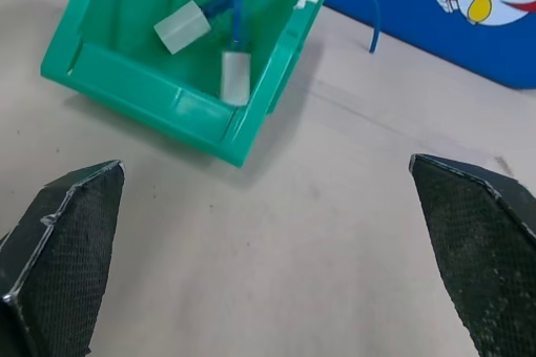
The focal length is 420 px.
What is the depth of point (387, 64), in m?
0.348
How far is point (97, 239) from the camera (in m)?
0.084
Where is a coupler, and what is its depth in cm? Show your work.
Pixel: (182, 27)
Endpoints: (162, 41), (203, 13)
Size in the image = √((203 - 162)² + (41 - 13)²) = 50 px
True size ≈ 3.1 cm
Depth = focal length · true size / size in the image = 420 · 3.1 / 50 = 26.0 cm
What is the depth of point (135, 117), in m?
0.202
